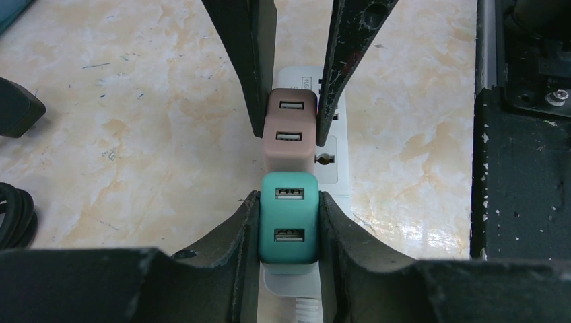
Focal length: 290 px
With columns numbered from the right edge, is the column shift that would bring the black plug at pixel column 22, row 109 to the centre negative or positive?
Negative

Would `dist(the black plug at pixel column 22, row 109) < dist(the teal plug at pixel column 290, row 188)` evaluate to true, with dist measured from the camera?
No

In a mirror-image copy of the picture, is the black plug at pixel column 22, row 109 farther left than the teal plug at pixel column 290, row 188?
No

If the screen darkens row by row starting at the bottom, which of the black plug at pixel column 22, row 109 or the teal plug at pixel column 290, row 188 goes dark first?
The teal plug

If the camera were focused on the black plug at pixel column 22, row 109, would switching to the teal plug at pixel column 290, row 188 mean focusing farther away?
No

